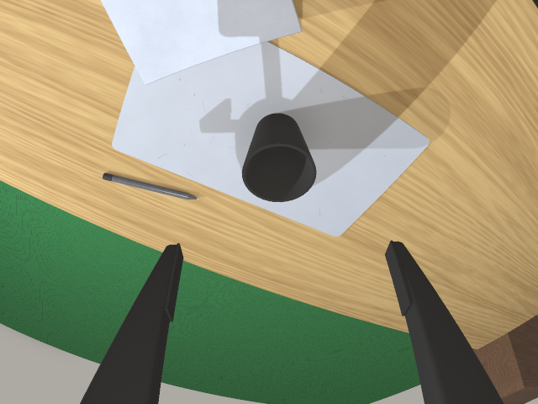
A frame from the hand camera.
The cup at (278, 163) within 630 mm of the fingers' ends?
yes
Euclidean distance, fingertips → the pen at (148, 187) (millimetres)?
363 mm
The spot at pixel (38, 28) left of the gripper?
yes
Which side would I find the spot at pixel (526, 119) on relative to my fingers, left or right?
right
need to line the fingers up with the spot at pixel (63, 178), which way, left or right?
left
